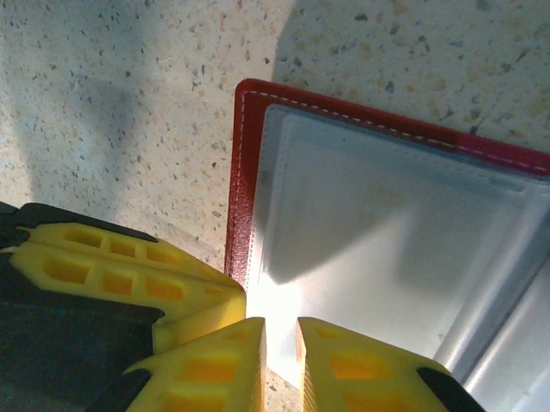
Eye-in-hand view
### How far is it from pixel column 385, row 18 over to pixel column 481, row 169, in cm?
3.9 cm

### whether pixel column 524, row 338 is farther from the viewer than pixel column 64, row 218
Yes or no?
No

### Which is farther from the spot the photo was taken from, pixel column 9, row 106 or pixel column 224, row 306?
Pixel column 9, row 106

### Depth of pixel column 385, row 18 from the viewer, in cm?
7.4 cm

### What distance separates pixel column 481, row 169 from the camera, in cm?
6.7 cm

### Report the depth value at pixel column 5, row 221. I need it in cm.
8.7 cm

